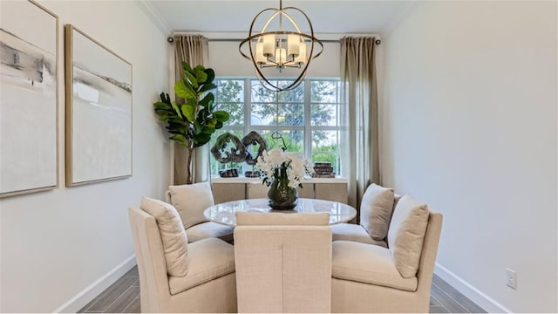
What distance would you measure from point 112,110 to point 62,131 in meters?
0.65

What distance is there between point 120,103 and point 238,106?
1.92 m

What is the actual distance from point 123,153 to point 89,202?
635 mm

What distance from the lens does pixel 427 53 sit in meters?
3.10

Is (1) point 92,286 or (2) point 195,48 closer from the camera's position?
(1) point 92,286

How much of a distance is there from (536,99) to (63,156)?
3.13 metres

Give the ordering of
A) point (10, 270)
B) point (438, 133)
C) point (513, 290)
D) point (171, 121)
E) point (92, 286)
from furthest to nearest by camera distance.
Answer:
1. point (171, 121)
2. point (438, 133)
3. point (92, 286)
4. point (513, 290)
5. point (10, 270)

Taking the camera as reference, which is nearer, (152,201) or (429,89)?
(152,201)

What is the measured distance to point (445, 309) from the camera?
7.42 feet

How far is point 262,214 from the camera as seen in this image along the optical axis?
1.67 m

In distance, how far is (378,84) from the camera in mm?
4320

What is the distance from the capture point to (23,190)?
1.73m

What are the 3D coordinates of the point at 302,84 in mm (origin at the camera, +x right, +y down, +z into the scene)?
(366, -1111, 4547)

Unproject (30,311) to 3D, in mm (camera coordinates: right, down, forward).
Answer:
(-1519, 947, 1824)

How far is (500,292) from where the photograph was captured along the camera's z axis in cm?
211

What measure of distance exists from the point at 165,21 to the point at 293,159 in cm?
278

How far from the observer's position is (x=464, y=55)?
8.27 ft

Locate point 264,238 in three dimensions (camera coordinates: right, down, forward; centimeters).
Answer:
(-8, 43, 157)

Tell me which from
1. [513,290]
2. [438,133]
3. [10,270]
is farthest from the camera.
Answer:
[438,133]

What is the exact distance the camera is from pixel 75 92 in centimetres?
218

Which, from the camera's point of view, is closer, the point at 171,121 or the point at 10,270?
the point at 10,270

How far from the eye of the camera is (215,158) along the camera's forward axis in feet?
13.6

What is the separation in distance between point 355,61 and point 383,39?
20.5 inches
